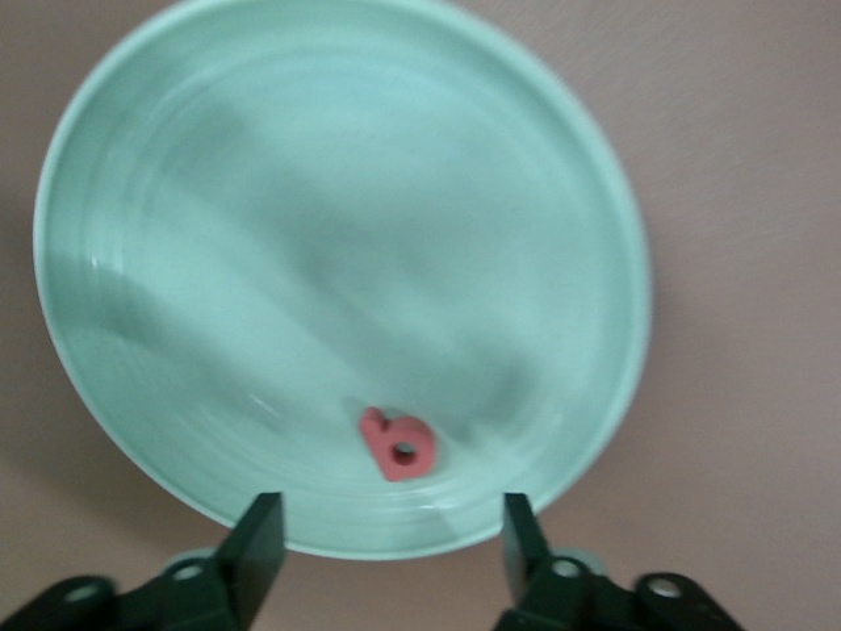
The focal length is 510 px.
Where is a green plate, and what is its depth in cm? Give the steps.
Pixel: (343, 196)
Edge pixels: (37, 280), (649, 280)
Size in pixels = 649 - 37 = 612 px
Physical size ≈ 19.3 cm
Distance from the camera = focal length * physical size / size in pixels = 510 * 19.3 / 612 = 16.1 cm
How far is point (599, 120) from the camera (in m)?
0.158
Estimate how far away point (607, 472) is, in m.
0.210
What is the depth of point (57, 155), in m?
0.148
